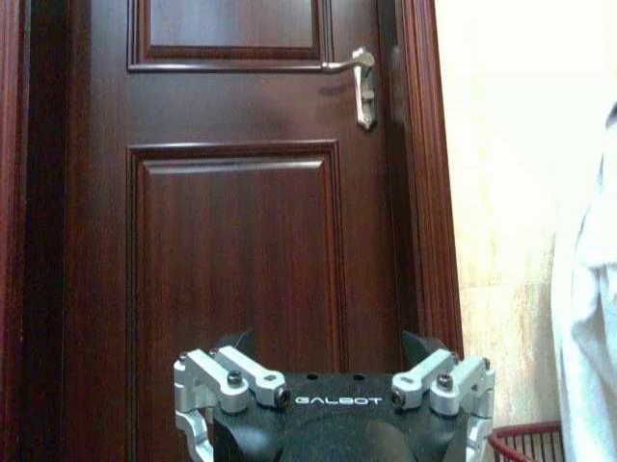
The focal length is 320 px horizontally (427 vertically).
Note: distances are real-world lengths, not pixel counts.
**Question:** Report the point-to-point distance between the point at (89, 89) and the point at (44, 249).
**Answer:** 26.4 centimeters

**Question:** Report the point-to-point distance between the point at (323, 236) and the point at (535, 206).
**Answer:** 43.5 centimeters

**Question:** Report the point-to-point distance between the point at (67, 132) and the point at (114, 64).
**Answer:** 14.2 centimeters

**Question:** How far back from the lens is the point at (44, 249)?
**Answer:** 56.5 centimeters

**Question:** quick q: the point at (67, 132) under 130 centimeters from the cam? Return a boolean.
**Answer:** true

